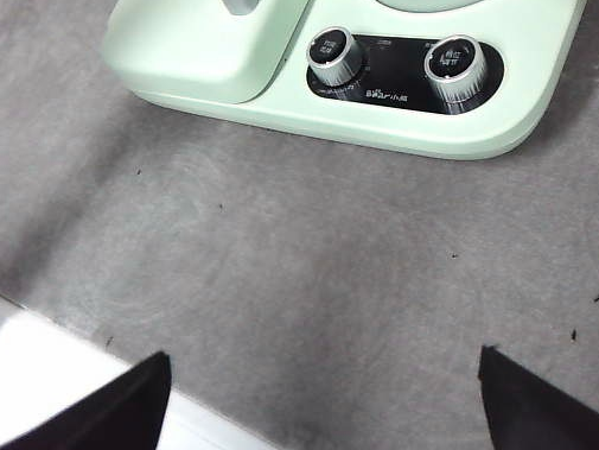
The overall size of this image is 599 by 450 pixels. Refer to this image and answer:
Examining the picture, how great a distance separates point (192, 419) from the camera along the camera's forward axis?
383mm

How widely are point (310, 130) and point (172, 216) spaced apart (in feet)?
0.52

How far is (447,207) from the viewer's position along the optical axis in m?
0.35

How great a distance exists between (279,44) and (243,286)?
0.18m

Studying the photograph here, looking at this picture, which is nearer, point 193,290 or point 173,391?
point 173,391

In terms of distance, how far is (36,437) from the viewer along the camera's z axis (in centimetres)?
8.6

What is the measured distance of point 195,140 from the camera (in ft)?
1.61

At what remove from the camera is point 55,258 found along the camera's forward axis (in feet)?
1.70

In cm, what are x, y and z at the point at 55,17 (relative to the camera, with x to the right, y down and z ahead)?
(-30.3, -25.8, 68.9)

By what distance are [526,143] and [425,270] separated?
10.5 cm

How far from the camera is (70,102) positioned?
0.60 metres

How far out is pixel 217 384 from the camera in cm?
38.4

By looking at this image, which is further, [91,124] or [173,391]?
[91,124]

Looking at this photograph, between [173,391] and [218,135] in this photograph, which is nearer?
[173,391]

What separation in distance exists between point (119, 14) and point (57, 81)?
0.22m

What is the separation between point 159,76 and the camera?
41.2 centimetres

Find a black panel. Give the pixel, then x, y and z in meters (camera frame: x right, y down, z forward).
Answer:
(406,71), at (0.068, -0.097, 0.339)

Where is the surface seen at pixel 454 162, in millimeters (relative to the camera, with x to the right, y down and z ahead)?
(106, -43, 363)
